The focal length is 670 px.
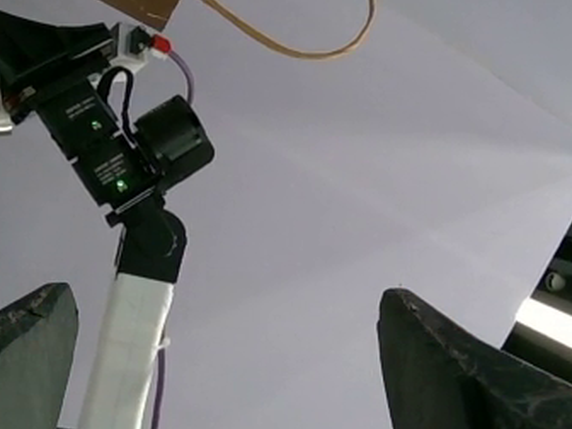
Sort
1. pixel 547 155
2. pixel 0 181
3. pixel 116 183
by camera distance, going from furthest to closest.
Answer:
pixel 547 155 → pixel 0 181 → pixel 116 183

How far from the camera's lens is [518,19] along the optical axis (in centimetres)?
81.3

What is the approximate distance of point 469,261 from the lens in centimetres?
100.6

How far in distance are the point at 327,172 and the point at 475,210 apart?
0.775 feet

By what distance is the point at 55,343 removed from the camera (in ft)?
0.429

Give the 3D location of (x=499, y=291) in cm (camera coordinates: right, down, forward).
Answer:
(32.1, 11.7, 102.6)

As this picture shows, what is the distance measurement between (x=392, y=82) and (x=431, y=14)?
0.103 meters

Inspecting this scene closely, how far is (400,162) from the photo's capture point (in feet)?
3.154

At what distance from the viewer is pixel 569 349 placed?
238.7 centimetres

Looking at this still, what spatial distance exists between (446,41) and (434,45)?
17 mm

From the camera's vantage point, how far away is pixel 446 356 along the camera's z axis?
0.333ft

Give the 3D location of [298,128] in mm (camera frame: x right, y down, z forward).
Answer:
(16, -117, 918)

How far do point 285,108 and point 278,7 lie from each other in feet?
0.435

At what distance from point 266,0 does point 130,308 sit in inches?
18.94

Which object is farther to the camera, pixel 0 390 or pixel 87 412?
pixel 87 412

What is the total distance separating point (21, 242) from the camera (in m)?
0.840

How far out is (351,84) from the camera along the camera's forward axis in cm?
93.1

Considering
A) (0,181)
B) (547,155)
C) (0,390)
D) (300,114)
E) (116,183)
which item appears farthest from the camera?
(547,155)

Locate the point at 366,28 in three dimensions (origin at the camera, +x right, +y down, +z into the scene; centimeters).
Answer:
(10.4, -24.2, 87.9)

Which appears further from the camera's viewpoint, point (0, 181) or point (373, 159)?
point (373, 159)

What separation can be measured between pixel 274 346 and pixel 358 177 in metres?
0.263

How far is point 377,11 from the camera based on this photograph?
92.7 centimetres

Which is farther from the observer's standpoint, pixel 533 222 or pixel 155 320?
pixel 533 222
